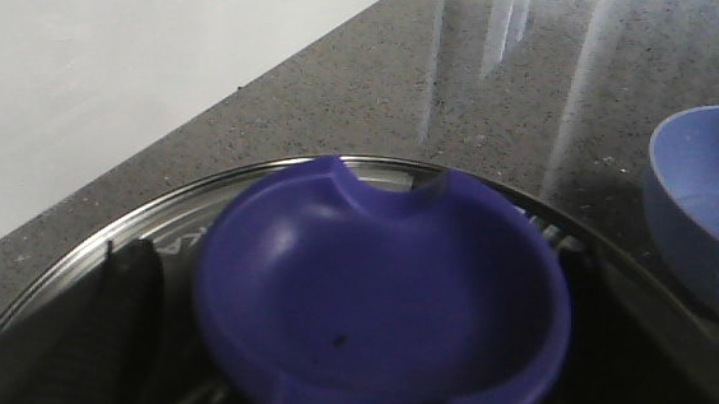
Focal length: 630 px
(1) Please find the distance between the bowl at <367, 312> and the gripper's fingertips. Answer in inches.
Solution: 0.6
